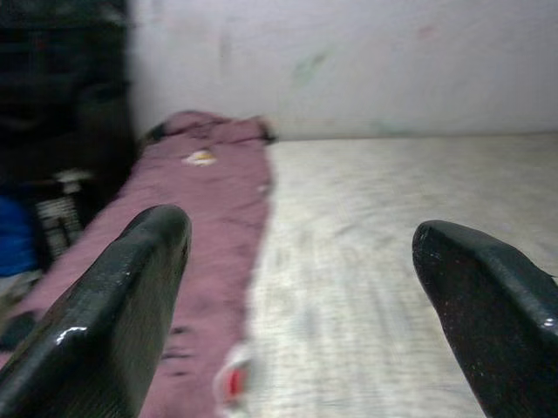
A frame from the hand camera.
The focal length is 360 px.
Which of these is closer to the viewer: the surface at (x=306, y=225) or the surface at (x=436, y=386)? the surface at (x=436, y=386)
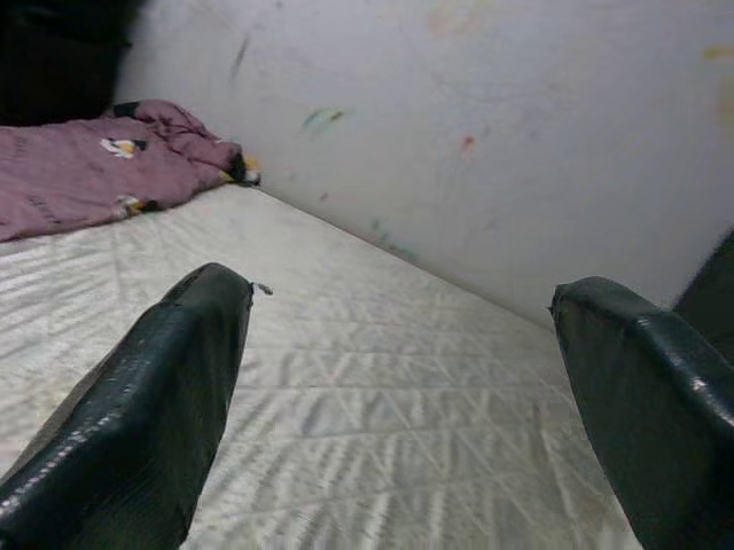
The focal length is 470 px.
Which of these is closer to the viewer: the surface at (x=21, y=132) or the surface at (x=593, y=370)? the surface at (x=593, y=370)
